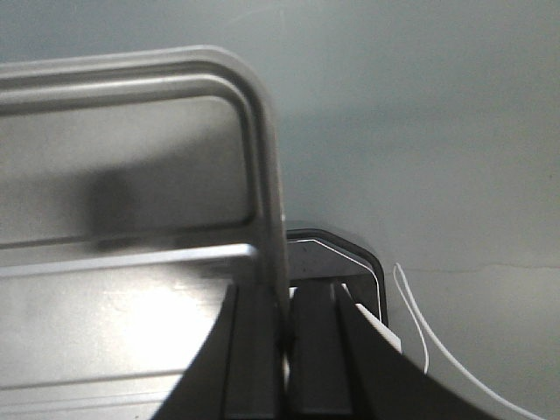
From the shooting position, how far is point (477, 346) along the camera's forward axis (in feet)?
3.478

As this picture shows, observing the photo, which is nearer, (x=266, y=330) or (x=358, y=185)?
(x=266, y=330)

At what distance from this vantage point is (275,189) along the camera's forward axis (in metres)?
0.128

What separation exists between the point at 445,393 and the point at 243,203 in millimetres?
77

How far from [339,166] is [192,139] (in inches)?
33.88

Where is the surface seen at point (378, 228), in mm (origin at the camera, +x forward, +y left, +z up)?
(1000, -233, -78)

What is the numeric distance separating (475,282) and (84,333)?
1065 millimetres

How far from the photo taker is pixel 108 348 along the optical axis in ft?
0.423

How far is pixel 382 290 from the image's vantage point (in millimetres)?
863

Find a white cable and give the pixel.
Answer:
[432, 338]

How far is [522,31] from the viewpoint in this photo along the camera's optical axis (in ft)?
3.115

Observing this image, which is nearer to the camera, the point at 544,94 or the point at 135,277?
the point at 135,277

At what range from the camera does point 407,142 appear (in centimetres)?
96.3

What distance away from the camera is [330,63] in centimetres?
92.4

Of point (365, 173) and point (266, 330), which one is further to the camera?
point (365, 173)

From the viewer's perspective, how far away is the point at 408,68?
0.937 m

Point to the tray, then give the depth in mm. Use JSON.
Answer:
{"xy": [115, 157], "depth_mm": 127}

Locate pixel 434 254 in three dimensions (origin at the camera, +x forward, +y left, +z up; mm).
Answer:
(1015, -366, -138)

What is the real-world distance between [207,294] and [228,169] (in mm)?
40
